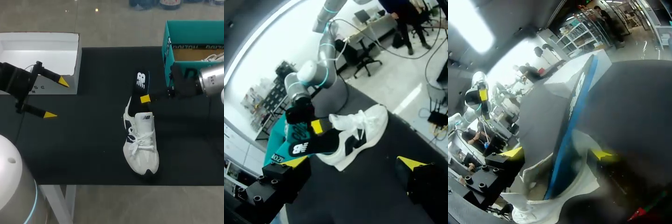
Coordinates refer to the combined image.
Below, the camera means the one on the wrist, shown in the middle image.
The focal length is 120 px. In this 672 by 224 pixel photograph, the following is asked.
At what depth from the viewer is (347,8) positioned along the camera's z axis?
2476mm

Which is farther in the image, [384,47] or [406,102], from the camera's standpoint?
[384,47]

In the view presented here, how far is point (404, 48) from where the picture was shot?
80.61 inches

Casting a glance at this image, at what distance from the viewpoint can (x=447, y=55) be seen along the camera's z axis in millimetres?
1138

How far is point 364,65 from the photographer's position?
7.611 ft

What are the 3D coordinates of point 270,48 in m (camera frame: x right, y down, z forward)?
(-1.809, -1.645, 2.558)

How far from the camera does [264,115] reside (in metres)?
3.127

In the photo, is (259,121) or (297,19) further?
(259,121)

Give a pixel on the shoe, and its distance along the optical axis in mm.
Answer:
(355,134), 373 mm

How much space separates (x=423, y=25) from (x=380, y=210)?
4.008m

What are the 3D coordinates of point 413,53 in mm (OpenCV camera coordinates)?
(1443, -1140, 1748)

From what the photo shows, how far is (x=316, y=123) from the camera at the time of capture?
370 millimetres

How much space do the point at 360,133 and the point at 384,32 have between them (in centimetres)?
399.5

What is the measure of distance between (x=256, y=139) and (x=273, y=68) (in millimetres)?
2128

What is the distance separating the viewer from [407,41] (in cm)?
168.9

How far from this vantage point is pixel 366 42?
304.9 centimetres

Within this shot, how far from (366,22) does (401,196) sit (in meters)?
3.546

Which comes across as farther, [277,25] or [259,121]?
[259,121]
